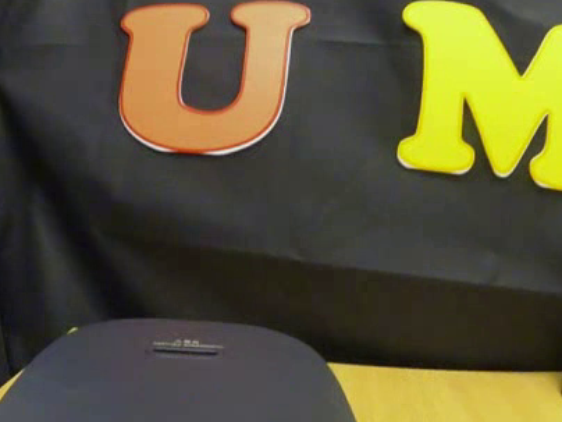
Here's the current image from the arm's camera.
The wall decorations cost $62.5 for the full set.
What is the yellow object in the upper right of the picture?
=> It is a cutout of the letter M.
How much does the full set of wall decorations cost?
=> The full set costs $62.5.
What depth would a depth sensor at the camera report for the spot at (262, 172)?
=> 0.629 m
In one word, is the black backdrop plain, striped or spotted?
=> Plain
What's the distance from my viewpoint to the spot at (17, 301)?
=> 0.703 m
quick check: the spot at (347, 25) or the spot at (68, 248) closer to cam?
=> the spot at (347, 25)
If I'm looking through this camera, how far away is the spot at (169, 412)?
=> 0.194 m
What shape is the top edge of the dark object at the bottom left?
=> A smooth, rounded curve
